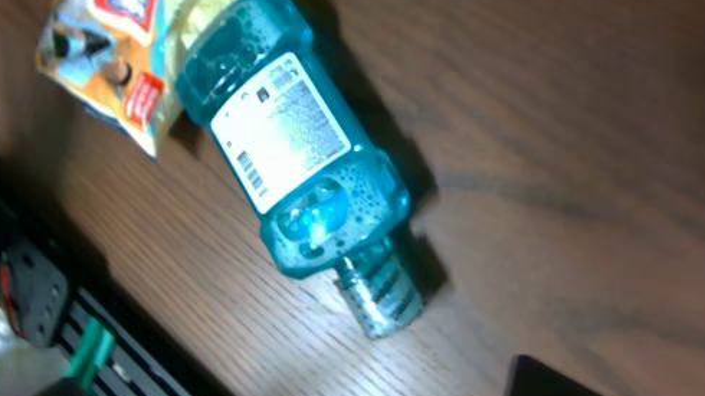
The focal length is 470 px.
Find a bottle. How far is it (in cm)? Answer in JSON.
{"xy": [325, 193], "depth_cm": 20.7}
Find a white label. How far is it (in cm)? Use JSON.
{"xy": [278, 131], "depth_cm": 21.8}
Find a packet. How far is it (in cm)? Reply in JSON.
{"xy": [127, 23], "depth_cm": 27.1}
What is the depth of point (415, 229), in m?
0.229
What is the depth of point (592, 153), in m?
0.191
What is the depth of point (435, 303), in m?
0.228
